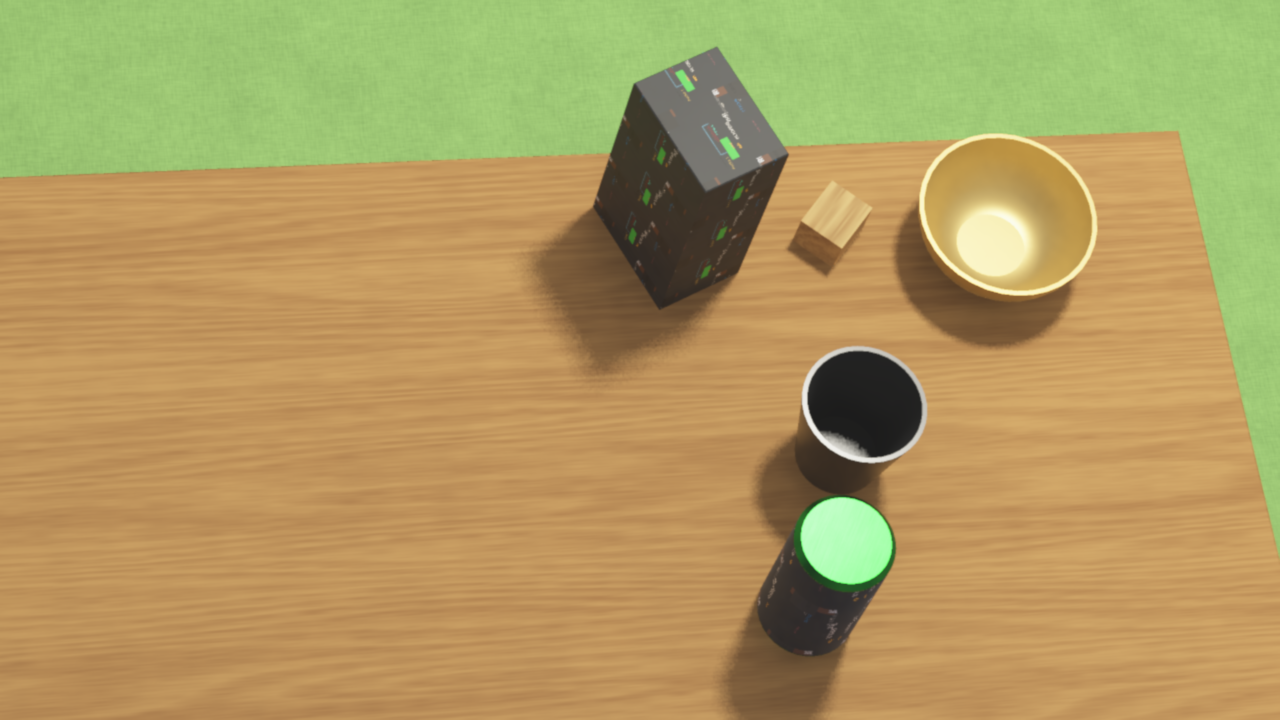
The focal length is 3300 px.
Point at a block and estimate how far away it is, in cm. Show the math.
Pixel: (832, 223)
Edge pixels: (812, 252), (852, 194)
Apparent span = sqrt((852 - 812)^2 + (252 - 194)^2) = 70 px
Real span ≈ 4.9 cm
Distance from the camera = focal length * real span / apparent span = 3300 * 4.9 / 70 = 231.0 cm
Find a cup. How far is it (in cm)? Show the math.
Pixel: (857, 418)
Edge pixels: (799, 469), (904, 364)
Apparent span = sqrt((904 - 799)^2 + (469 - 364)^2) = 148 px
Real span ≈ 10.0 cm
Distance from the camera = focal length * real span / apparent span = 3300 * 10.0 / 148 = 223.0 cm
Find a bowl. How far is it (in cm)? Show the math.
Pixel: (1006, 217)
Edge pixels: (919, 218), (1096, 218)
Apparent span = 1096 - 919 = 177 px
Real span ≈ 12.3 cm
Distance from the camera = focal length * real span / apparent span = 3300 * 12.3 / 177 = 229.3 cm
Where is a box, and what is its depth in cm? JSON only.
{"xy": [689, 177], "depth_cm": 212.1}
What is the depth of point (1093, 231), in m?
2.29
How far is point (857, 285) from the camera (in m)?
2.29
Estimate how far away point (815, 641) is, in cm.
213.7
